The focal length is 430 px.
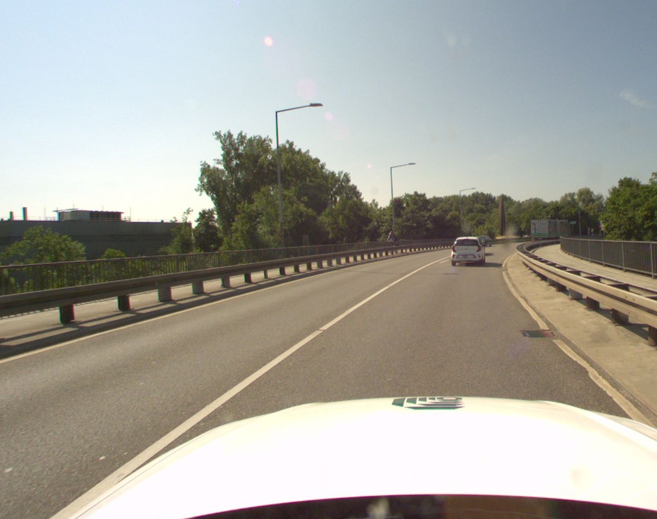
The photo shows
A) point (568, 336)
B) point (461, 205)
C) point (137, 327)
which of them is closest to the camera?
point (568, 336)

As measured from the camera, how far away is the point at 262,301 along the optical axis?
36.0 ft

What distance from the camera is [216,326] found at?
8102 mm

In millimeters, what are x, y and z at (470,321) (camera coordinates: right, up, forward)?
(2487, -1074, 7185)

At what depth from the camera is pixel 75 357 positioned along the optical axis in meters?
6.63

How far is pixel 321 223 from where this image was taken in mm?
80305

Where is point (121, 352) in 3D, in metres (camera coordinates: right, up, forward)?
(-2.66, -1.21, 6.59)

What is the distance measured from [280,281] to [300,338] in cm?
893

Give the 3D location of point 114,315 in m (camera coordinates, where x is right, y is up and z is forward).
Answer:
(-3.89, -1.03, 9.33)

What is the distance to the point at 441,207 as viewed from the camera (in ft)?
222

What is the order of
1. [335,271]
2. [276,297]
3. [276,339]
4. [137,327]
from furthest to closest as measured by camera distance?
[335,271] > [276,297] > [137,327] > [276,339]

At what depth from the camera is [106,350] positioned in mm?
6859

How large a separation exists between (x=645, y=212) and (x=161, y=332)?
7515cm

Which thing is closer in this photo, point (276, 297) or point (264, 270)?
point (276, 297)

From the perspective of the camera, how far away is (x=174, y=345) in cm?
679

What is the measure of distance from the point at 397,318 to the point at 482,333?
1944 mm

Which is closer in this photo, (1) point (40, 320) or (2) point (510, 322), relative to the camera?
(2) point (510, 322)

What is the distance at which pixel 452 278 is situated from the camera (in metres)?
14.7

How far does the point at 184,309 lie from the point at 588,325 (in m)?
8.19

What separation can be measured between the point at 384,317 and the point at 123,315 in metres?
5.04

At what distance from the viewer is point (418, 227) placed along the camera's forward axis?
64233 mm

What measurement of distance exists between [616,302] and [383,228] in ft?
211

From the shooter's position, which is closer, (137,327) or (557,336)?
(557,336)
